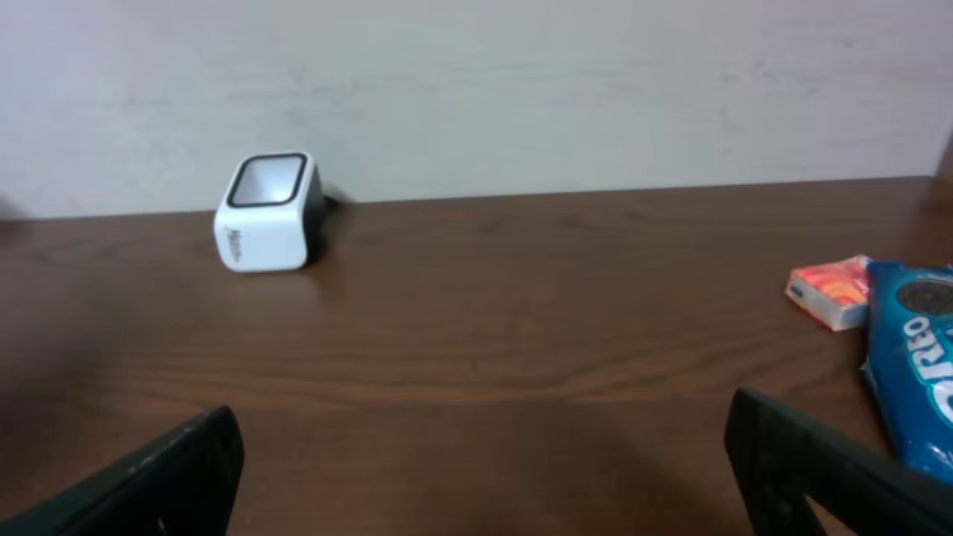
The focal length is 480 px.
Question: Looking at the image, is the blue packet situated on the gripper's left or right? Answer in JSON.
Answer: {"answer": "right"}

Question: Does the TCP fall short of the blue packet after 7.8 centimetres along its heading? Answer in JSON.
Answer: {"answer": true}

